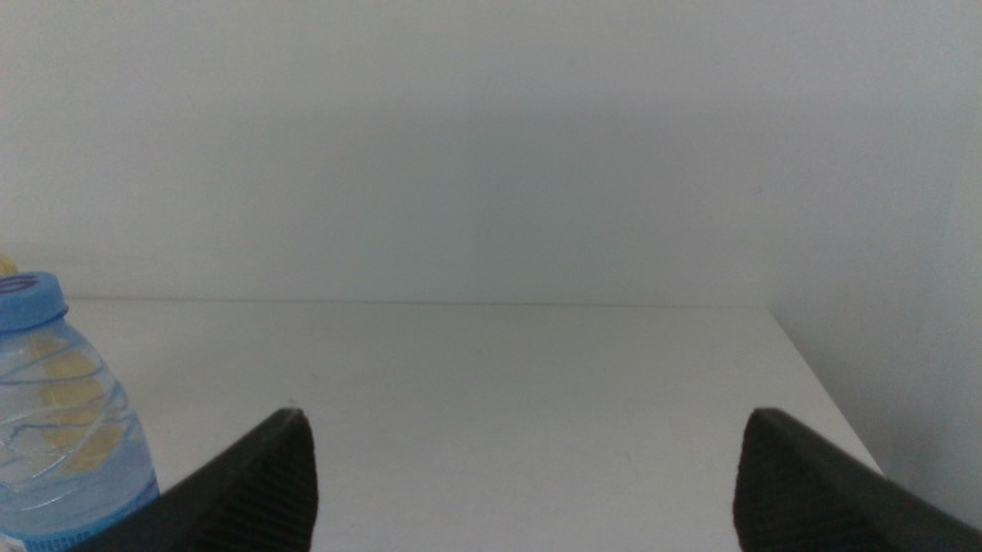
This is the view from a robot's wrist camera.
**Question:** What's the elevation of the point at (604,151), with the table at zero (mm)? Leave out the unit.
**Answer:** 147

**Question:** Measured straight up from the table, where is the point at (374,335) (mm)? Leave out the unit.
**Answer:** 0

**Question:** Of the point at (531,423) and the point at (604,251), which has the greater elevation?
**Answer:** point at (604,251)

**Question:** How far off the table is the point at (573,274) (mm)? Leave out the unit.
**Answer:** 30

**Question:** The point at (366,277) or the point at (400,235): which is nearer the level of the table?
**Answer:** point at (366,277)

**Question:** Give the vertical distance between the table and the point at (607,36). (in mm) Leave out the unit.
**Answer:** 242

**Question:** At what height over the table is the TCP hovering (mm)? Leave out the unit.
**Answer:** 196

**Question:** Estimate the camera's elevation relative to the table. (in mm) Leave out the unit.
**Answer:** 269

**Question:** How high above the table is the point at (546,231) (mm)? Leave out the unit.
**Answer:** 71

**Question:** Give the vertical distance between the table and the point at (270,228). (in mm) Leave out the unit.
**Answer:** 70

